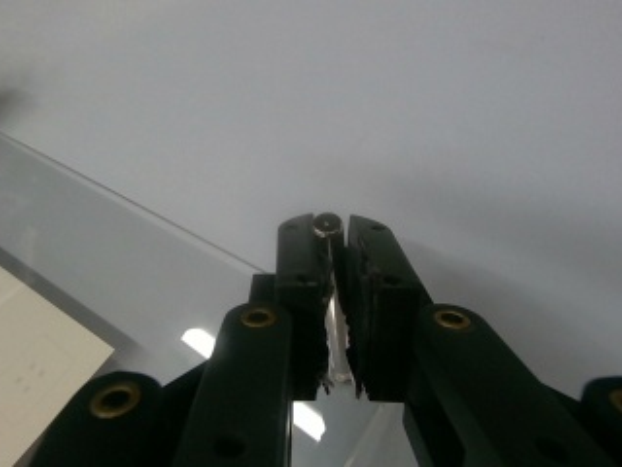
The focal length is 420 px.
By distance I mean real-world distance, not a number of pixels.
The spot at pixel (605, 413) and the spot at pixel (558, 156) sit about 0.12m from each other.
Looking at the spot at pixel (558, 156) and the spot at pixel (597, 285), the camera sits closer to the spot at pixel (597, 285).
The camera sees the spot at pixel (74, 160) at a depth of 0.24m.
